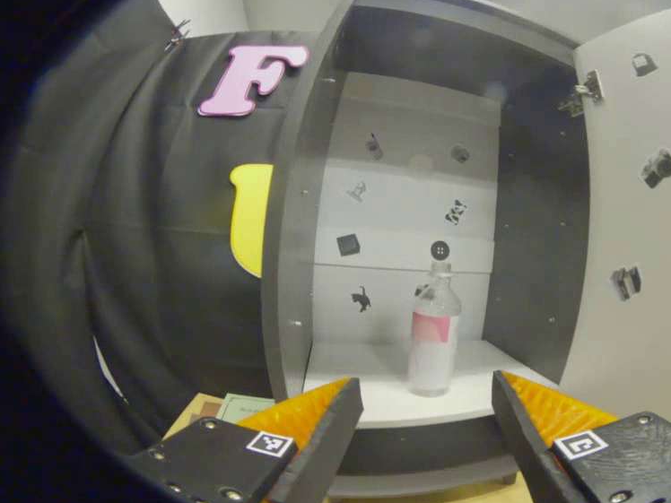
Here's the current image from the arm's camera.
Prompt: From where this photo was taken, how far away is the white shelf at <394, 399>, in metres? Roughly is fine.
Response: around 0.34 metres

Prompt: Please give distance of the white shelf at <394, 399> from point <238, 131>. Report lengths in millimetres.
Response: around 777 millimetres

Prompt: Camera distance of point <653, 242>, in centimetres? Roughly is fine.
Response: around 15 centimetres

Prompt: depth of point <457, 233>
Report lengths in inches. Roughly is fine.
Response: around 21 inches

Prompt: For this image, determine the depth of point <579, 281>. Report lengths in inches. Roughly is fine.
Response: around 11 inches

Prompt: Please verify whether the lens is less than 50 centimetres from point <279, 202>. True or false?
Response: true

